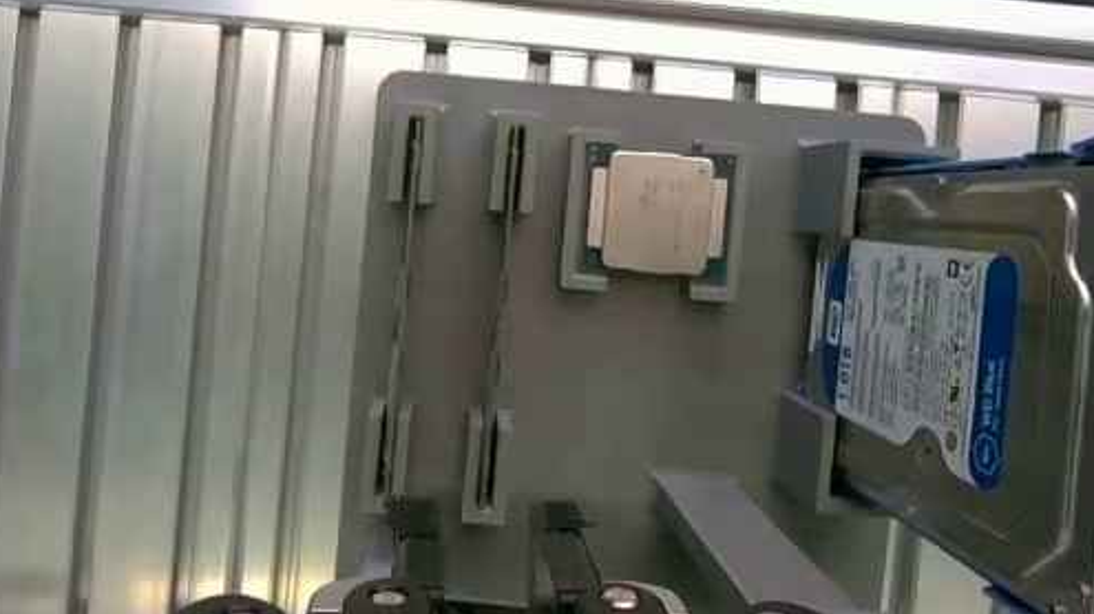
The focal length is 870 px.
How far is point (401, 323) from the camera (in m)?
0.33
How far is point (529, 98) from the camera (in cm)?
32.9
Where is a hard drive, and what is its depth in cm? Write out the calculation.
Pixel: (982, 336)
Endpoints: (980, 171), (980, 573)
Span in the image = 573 - 171 = 402 px
Real span ≈ 10.2 cm
Depth = focal length × real span / span in the image = 870 × 10.2 / 402 = 22.1 cm
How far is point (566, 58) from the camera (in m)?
0.34
